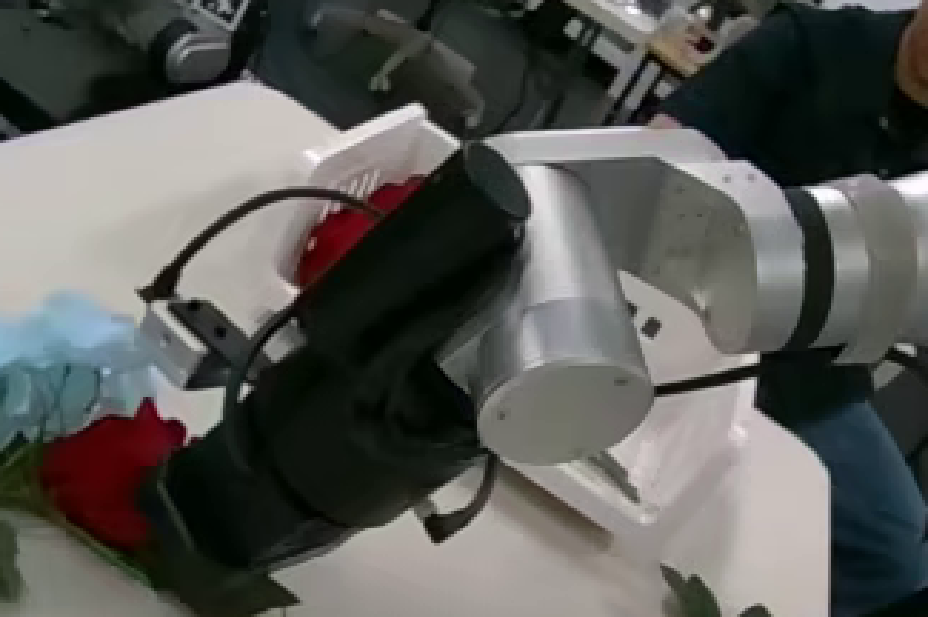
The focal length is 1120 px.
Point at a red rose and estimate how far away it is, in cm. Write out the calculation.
Location: (98, 481)
Edge pixels: (84, 530), (124, 417)
Apparent span = sqrt((124 - 84)^2 + (530 - 417)^2) = 120 px
True span ≈ 5.9 cm
Depth = focal length * true span / apparent span = 1120 * 5.9 / 120 = 55.1 cm
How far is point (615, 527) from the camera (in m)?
0.792
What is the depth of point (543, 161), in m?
0.433
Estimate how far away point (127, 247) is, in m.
0.797
